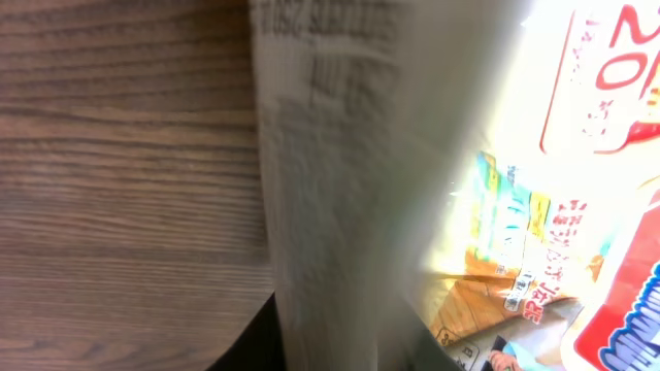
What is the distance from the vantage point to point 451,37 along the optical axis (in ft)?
0.341

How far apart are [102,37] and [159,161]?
0.156ft

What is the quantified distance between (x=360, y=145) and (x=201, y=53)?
0.062 m

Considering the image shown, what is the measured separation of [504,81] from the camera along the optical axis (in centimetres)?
10.4

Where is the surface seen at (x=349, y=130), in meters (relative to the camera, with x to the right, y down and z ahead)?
(0.006, -0.020, 0.118)

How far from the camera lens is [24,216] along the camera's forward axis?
0.158 m

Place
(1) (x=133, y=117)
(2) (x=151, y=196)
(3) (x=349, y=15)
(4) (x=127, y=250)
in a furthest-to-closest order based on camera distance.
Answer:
(4) (x=127, y=250) → (2) (x=151, y=196) → (1) (x=133, y=117) → (3) (x=349, y=15)

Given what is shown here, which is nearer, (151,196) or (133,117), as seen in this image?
(133,117)

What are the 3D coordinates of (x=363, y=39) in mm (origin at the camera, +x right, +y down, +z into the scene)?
(10, -46, 105)

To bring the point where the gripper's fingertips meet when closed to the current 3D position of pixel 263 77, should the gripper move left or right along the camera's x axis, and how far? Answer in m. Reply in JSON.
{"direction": "left", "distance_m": 0.022}

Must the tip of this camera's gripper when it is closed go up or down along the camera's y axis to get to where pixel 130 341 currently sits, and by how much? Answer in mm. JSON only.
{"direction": "down", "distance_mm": 68}

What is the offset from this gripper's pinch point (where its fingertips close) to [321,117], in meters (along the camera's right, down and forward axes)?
(-0.002, -0.057, 0.021)

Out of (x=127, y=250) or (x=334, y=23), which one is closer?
(x=334, y=23)

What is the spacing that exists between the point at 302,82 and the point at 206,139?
4.5 centimetres

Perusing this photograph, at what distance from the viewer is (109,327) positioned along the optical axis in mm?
209

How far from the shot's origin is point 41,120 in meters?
0.128

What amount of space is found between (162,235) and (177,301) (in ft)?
0.170

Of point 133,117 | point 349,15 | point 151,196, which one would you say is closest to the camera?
point 349,15

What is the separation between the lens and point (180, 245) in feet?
0.537

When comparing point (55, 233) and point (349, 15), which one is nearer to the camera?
point (349, 15)

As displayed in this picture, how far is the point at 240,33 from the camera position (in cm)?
10.7

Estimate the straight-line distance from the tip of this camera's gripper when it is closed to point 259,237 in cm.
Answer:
7.2

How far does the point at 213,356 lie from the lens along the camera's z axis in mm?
223

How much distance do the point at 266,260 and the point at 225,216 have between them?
0.032 metres

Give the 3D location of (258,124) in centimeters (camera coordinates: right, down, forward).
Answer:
(-2.7, -2.3, 12.4)

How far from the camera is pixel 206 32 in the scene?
0.107 metres

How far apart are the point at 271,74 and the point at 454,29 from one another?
0.196 feet
